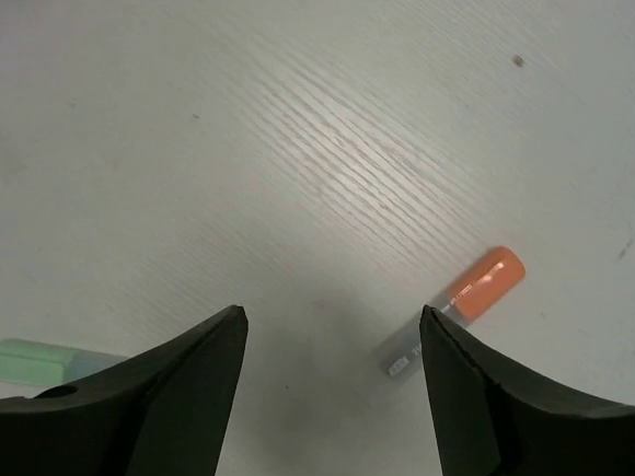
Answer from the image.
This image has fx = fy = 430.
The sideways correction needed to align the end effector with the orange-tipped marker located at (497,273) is 89 millimeters right.
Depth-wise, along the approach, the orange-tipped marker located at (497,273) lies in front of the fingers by 70 millimeters.
